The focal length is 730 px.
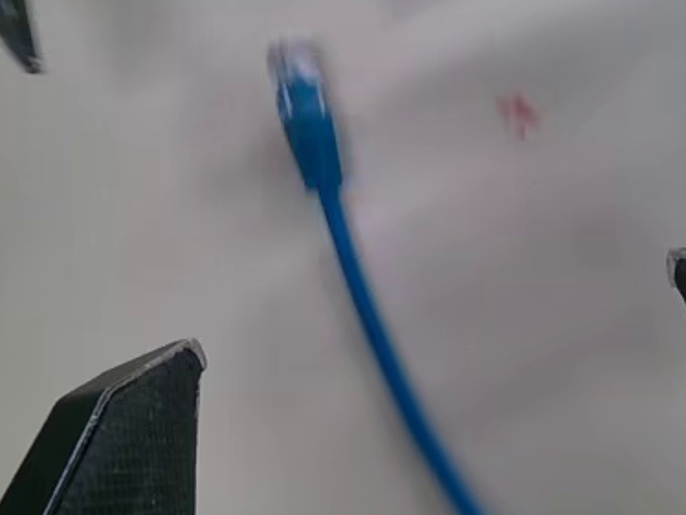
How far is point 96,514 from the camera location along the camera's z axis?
0.070 m

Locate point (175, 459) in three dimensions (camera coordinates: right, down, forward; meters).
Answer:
(-0.021, 0.025, 0.090)

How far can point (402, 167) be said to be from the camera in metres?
0.194

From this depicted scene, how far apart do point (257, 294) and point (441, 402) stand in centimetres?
5.5

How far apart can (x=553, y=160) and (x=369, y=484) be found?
0.095 meters

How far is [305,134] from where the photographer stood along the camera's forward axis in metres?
0.196

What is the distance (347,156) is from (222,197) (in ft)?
0.117

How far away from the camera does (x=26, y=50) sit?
0.172 meters

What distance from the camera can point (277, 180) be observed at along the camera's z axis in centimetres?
20.0

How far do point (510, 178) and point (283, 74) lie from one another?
0.070 m

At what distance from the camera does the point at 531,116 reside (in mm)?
194

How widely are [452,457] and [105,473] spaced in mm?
106

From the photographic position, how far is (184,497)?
3.59 inches

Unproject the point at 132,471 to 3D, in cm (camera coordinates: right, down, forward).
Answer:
(-2.3, 2.3, 7.8)

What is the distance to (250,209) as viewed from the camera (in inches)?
7.78

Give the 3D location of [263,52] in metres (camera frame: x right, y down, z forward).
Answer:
(-0.023, -0.058, 0.210)

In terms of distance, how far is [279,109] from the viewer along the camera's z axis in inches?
7.98
